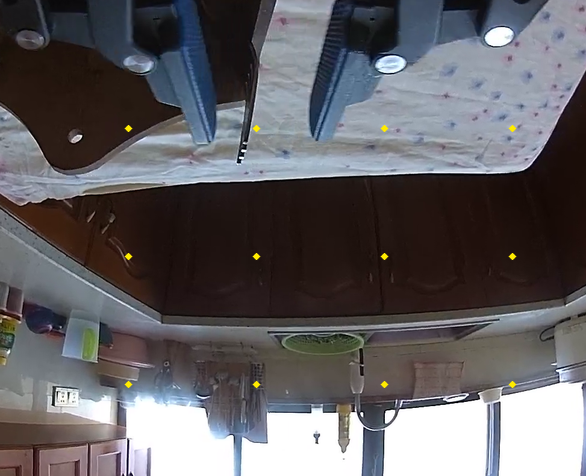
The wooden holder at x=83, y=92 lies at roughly 5 inches from the camera.
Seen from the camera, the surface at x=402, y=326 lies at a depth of 45 inches.
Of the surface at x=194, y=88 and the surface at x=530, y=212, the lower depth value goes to the surface at x=194, y=88.
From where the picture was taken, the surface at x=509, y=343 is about 60 inches away.
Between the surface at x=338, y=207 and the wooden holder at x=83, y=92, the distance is 46 inches.
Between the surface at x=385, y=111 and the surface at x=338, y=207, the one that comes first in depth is the surface at x=385, y=111.
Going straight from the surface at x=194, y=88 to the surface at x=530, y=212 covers 58 inches.
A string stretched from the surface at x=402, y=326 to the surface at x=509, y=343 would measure 33 inches.
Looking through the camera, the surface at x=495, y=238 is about 47 inches away.
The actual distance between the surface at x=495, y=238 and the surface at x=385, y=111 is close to 41 inches.
